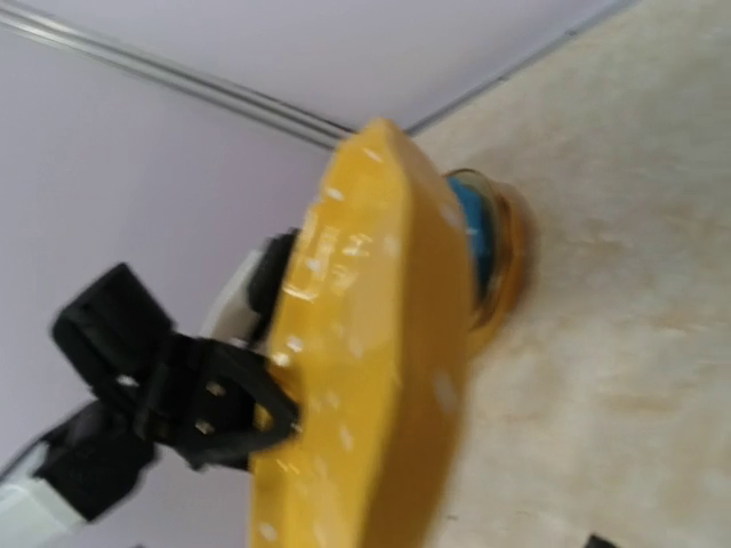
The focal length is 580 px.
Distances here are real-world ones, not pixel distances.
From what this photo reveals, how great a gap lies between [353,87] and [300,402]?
1.862 feet

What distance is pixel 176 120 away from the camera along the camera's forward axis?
785mm

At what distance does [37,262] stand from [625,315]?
2.171ft

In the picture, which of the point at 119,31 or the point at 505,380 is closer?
the point at 505,380

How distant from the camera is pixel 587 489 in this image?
1.122ft

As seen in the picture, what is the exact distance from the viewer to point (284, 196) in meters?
0.839

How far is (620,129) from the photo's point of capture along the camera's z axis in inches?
16.27

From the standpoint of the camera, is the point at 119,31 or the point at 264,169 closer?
the point at 119,31

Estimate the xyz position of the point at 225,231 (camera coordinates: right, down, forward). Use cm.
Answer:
(-18.6, -6.0, 79.4)

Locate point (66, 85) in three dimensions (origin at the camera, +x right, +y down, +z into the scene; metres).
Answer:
(-0.400, -0.259, 0.725)

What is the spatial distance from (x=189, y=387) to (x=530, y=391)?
24.6 cm

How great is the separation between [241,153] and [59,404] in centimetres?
42.0

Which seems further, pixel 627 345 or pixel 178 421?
pixel 627 345

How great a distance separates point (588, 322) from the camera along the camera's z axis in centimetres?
38.9

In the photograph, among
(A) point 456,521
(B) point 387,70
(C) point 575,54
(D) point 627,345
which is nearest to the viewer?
(D) point 627,345

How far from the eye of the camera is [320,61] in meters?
0.705

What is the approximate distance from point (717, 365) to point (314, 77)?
60.8 cm

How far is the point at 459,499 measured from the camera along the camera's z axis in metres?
0.451

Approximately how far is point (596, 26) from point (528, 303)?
25.5cm

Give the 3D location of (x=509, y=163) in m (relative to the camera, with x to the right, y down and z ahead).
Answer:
(0.142, -0.105, 0.539)

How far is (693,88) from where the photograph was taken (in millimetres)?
356

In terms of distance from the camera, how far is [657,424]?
0.313m

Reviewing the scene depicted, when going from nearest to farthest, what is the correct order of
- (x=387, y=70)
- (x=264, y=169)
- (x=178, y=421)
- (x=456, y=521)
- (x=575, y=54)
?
(x=178, y=421) < (x=456, y=521) < (x=575, y=54) < (x=387, y=70) < (x=264, y=169)
